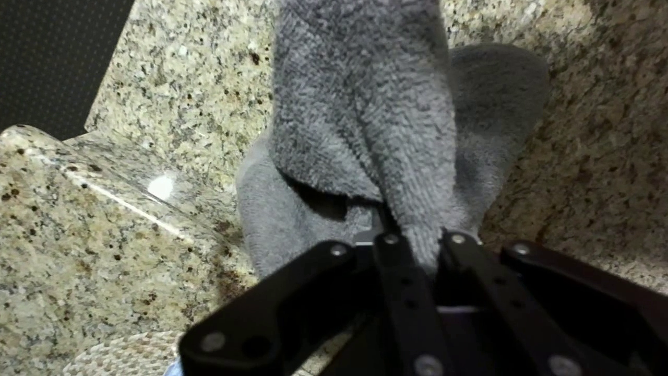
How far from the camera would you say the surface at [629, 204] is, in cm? Around 42.8 centimeters.
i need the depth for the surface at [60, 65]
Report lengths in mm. 418 millimeters or so.
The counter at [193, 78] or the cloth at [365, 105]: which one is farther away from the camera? The counter, it's more distant.
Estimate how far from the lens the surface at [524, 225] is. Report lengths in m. 0.444 meters.
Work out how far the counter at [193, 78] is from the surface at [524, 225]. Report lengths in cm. Close to 40.6 centimeters.
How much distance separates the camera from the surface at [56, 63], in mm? It's 418 millimeters away.
